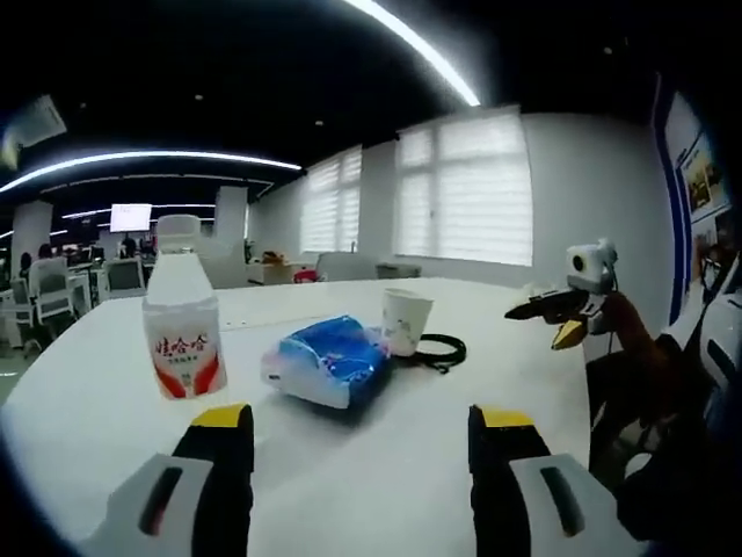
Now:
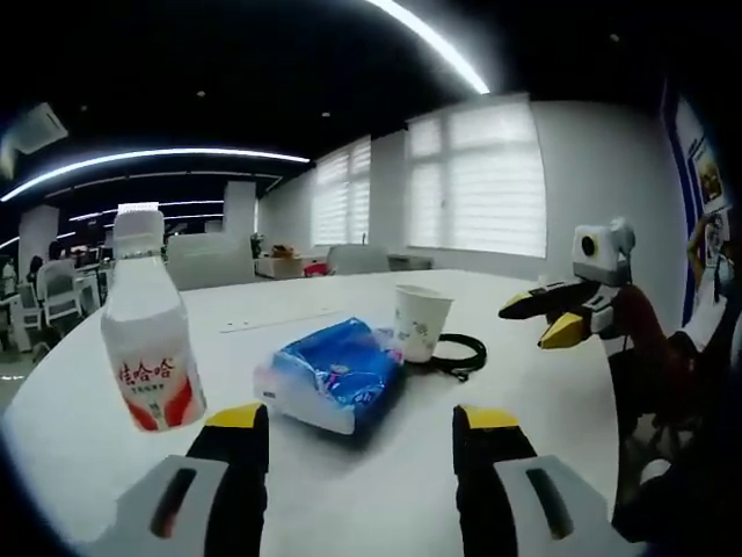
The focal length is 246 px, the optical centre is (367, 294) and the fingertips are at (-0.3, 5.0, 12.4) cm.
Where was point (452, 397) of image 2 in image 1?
[434, 387]
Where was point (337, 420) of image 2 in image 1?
[334, 396]
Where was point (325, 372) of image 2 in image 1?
[323, 358]
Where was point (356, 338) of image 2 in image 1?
[348, 332]
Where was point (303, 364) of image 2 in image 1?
[306, 348]
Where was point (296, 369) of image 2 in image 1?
[300, 353]
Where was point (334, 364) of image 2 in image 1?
[330, 352]
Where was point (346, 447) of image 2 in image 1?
[340, 422]
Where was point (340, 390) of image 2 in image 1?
[336, 372]
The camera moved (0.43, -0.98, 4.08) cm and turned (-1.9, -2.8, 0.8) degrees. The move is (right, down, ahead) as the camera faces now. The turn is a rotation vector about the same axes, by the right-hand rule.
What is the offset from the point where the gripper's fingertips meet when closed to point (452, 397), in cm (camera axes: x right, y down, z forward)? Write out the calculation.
Match in image 1: (434, 387)
Lens distortion: too large to triangulate
Depth by eye ≈ 24.4 cm
Right of the camera ≈ 9.4 cm
Down from the camera ≈ 11.4 cm
Offset = (right, down, depth) - fingertips = (9.4, 11.4, 24.4) - (-0.3, 5.0, 12.4) = (9.7, 6.4, 12.0) cm
Between the fingers? no
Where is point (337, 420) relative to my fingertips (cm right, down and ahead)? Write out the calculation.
Match in image 1: (334, 396)
Lens distortion: too large to triangulate
Depth by eye ≈ 15.9 cm
Right of the camera ≈ -2.1 cm
Down from the camera ≈ 9.0 cm
Offset = (right, down, depth) - fingertips = (-2.1, 9.0, 15.9) - (-0.3, 5.0, 12.4) = (-1.8, 4.0, 3.5) cm
Between the fingers? no
